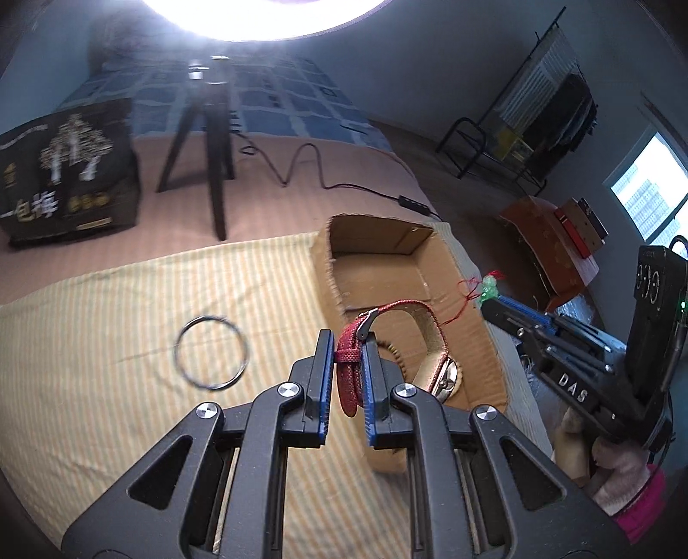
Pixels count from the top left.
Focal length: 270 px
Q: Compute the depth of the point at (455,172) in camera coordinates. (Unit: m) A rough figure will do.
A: 1.71
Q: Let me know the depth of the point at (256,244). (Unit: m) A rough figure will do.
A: 0.29
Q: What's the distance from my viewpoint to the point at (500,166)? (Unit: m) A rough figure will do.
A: 2.23
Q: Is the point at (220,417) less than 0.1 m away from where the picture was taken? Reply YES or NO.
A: YES
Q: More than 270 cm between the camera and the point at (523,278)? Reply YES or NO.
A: NO
